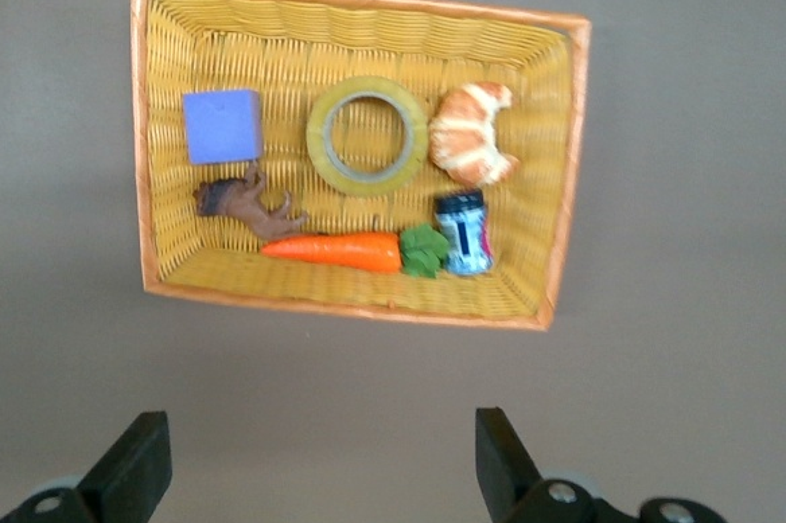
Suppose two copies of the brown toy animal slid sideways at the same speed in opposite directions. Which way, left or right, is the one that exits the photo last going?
right
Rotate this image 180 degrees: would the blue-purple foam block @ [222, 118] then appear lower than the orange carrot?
yes
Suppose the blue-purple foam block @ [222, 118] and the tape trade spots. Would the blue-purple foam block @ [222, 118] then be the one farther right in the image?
yes
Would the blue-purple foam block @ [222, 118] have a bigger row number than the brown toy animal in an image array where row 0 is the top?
no
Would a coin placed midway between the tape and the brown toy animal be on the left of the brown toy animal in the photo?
no
